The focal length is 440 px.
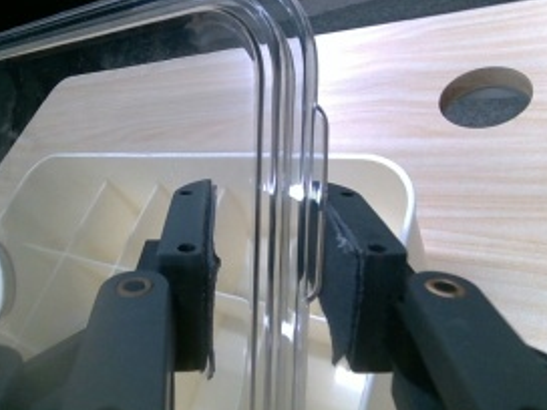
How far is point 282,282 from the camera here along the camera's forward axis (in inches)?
3.79

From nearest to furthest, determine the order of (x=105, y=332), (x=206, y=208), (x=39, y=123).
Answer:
(x=105, y=332)
(x=206, y=208)
(x=39, y=123)

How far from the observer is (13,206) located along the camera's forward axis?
0.692ft

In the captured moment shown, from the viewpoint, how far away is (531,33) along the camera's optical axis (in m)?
0.285

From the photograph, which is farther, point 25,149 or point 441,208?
point 441,208

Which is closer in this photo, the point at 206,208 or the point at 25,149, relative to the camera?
the point at 206,208

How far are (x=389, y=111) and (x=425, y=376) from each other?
25.2 cm

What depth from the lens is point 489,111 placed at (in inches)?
10.94

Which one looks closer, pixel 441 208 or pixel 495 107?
pixel 441 208

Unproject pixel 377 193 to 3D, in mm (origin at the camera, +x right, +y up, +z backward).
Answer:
(45, 5, -200)

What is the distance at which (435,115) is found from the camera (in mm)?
283

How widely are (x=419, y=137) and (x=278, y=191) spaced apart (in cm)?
20.7

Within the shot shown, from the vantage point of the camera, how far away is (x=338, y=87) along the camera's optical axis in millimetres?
334

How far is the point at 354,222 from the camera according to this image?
3.49 inches

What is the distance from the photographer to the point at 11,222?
0.212 m

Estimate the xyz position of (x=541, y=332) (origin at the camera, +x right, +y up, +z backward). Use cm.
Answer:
(11.3, -5.4, -20.1)

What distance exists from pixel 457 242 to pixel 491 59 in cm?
12.9

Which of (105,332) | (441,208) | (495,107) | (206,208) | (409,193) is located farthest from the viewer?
(495,107)

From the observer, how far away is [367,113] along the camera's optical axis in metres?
0.308

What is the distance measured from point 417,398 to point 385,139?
236 millimetres

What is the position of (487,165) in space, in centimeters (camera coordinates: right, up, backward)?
(11.6, 2.2, -25.1)

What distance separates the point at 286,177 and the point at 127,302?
0.149 ft

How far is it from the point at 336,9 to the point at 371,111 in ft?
4.398
